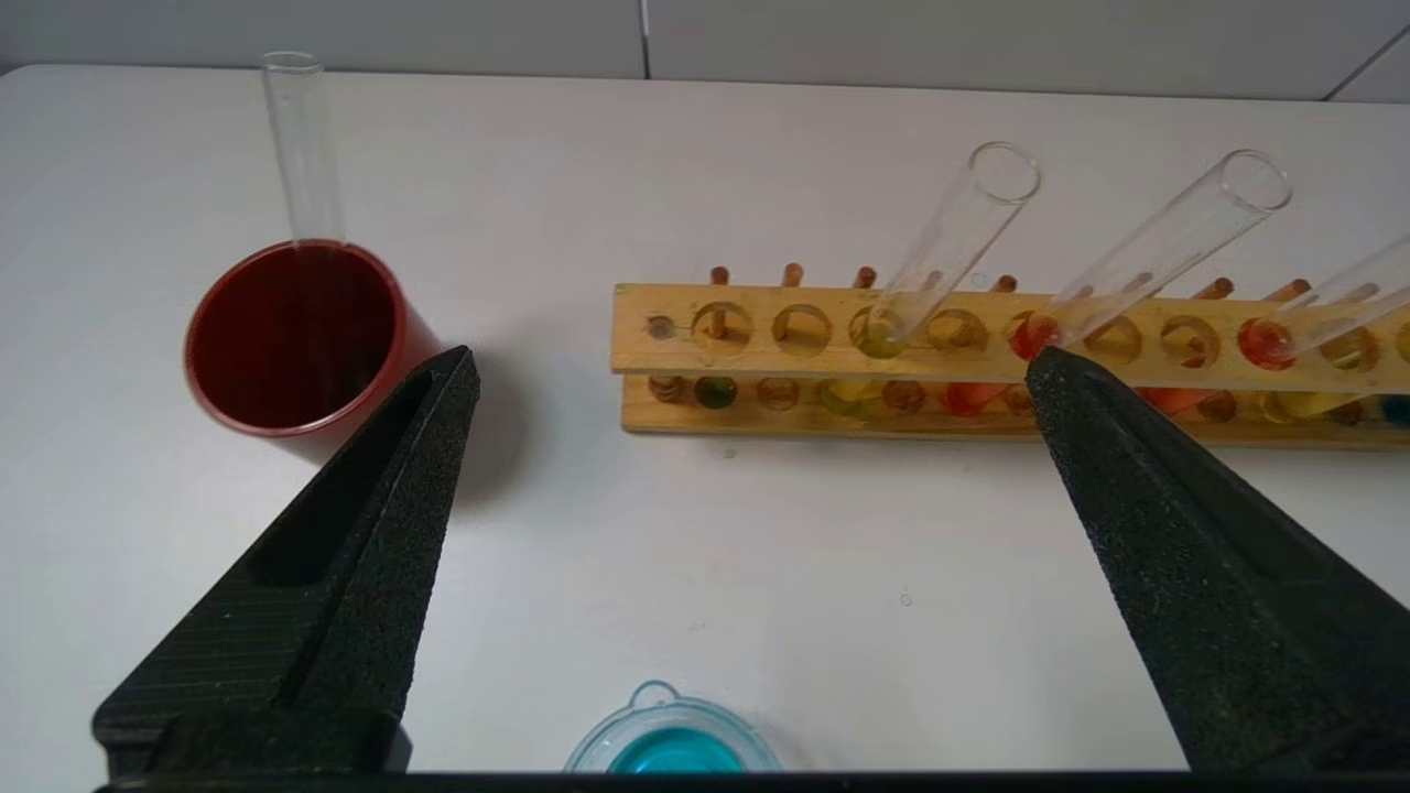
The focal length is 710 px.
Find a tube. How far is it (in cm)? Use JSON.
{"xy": [1240, 191], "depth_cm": 17.8}
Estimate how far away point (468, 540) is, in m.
0.329
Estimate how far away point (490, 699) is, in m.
0.304
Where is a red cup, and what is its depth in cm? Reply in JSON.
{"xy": [311, 337], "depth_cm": 32.1}
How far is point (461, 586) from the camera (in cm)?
32.2
